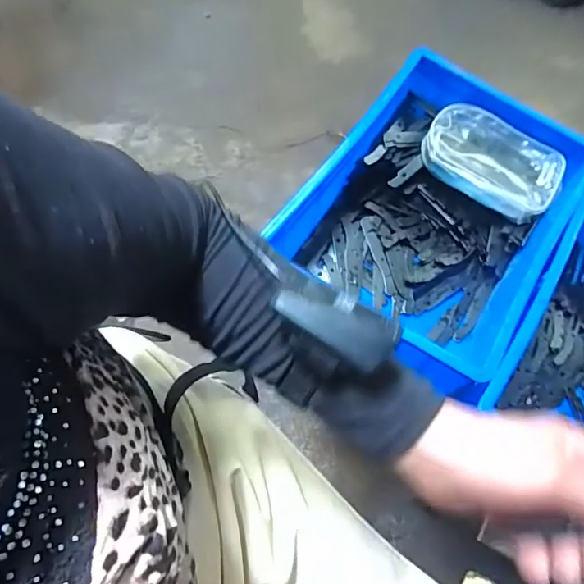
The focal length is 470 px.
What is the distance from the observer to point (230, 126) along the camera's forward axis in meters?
1.646

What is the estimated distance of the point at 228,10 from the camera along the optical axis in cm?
162.8

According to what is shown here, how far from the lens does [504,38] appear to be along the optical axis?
184.6cm

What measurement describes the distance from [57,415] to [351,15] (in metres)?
2.042

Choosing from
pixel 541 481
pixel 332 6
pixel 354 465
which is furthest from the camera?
pixel 332 6

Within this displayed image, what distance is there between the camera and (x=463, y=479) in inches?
10.60

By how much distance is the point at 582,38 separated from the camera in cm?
174.5

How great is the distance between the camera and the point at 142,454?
0.232 metres

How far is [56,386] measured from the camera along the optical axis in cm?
21.0

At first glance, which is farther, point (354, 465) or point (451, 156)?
point (354, 465)

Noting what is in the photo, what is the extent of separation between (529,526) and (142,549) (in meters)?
0.231

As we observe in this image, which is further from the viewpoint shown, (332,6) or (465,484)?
(332,6)

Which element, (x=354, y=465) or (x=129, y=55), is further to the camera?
(x=129, y=55)

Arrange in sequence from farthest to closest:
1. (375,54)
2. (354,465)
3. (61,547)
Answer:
(375,54) → (354,465) → (61,547)

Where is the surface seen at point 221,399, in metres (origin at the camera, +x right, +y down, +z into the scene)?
(-0.069, 0.104, 0.456)

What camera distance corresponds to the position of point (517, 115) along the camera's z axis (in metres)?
0.690

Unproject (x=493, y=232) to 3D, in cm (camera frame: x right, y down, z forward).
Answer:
(29.7, -8.8, 69.9)

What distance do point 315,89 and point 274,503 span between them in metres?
1.479

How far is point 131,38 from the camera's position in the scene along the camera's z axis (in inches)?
65.56

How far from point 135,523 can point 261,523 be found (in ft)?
0.817

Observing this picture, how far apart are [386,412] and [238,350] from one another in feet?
0.329

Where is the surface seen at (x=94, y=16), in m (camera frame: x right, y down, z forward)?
(-0.695, -0.970, 1.681)

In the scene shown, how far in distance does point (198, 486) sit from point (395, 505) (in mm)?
936
